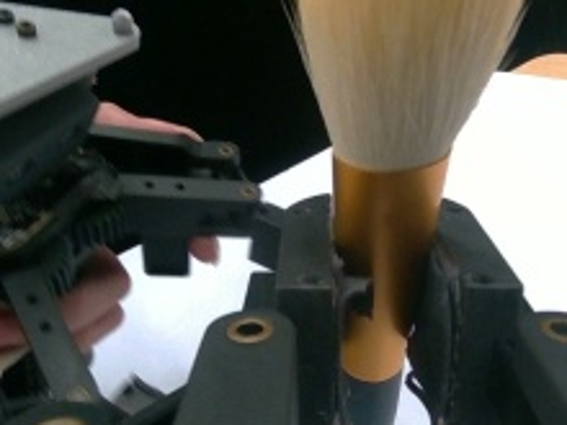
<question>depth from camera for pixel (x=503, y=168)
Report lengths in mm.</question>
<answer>Approximately 412 mm.</answer>
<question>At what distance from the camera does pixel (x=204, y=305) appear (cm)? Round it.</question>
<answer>About 40 cm.</answer>
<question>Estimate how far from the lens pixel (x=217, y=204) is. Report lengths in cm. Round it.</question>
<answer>I'd estimate 19 cm.</answer>
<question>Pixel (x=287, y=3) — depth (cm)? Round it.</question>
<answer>Close to 115 cm.</answer>
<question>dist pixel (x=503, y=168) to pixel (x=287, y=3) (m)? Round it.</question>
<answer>~0.85 m</answer>
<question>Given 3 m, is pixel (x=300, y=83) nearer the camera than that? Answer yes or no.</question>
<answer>Yes</answer>
